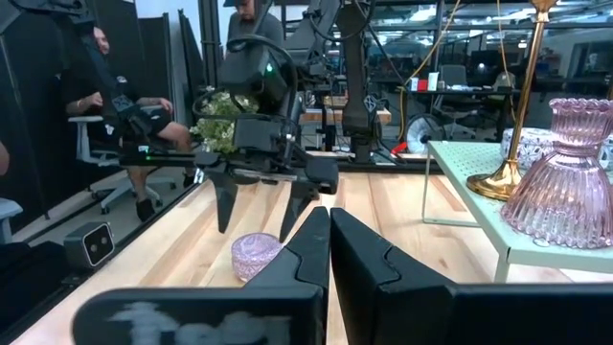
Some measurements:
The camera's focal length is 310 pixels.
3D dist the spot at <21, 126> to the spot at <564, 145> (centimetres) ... 275.8
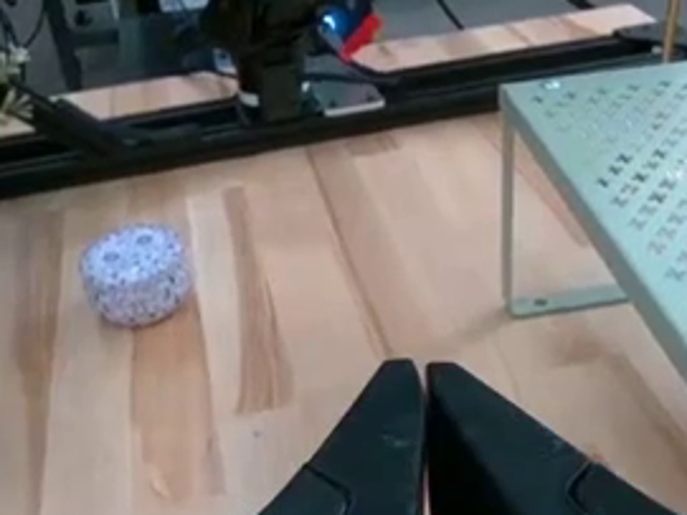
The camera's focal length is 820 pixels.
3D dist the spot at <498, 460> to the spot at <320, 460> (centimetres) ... 1.6
